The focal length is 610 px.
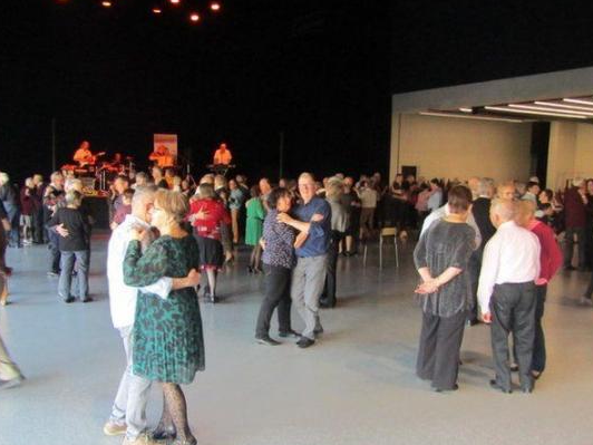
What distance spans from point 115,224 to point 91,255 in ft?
15.9

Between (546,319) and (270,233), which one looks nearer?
(270,233)

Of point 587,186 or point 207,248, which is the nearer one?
point 207,248

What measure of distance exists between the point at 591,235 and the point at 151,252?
8.21m

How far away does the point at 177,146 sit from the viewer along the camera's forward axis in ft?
55.0

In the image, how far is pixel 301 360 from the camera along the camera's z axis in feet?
16.1

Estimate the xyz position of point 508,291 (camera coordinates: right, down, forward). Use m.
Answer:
(1.47, 0.48, 4.28)

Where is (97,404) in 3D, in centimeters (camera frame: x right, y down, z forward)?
(-128, 116, 391)

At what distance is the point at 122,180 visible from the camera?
724cm

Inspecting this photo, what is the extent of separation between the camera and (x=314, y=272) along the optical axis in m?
5.32

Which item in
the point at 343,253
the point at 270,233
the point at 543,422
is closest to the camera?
the point at 543,422

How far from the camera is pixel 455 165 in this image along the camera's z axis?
2165cm

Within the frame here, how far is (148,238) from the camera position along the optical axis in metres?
3.09

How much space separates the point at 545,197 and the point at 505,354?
237 inches

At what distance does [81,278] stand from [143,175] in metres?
1.51

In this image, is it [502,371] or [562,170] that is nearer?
[502,371]

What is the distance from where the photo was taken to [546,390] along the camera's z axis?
14.5ft

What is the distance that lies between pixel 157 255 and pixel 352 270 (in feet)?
21.8

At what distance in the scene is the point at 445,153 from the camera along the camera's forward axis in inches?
832

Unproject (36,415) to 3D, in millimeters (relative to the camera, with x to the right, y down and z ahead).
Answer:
(-1589, 1177, 3714)

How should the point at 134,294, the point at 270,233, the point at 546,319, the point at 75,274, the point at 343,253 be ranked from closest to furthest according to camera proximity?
the point at 134,294 < the point at 270,233 < the point at 546,319 < the point at 75,274 < the point at 343,253

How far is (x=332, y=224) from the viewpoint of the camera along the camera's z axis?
25.1ft

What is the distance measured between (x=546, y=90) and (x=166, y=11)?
945 centimetres
